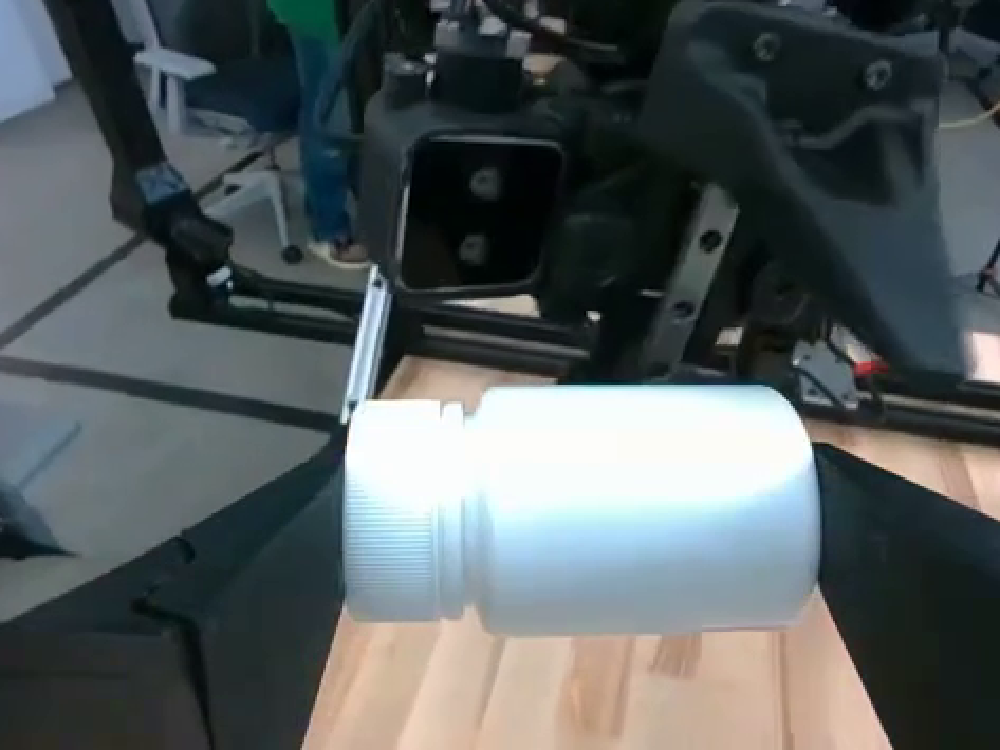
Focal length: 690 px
I want to know how far the bottle is from the camera.
9.7 centimeters
Tell me the sideways distance I'd have to cover to line up with the bottle.
left 0.2 centimeters
